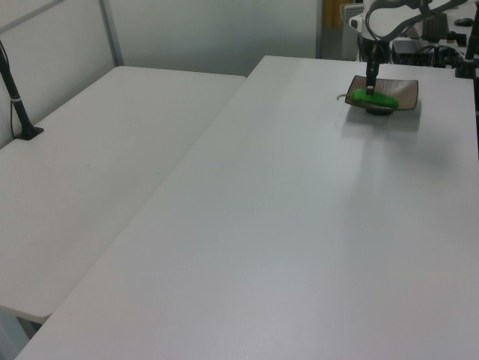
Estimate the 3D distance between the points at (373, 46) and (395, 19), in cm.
20.1
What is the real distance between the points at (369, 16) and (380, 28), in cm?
4.4
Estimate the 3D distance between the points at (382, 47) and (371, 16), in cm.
18.2
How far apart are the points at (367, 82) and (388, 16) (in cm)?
27.1
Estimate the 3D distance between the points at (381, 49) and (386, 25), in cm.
19.2
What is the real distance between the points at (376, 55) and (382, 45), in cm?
3.3
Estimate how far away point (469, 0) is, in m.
0.967
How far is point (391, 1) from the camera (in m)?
1.078
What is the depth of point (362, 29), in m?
1.261
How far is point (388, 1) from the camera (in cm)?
108.1
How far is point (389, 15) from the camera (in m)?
1.075
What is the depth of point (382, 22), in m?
1.092
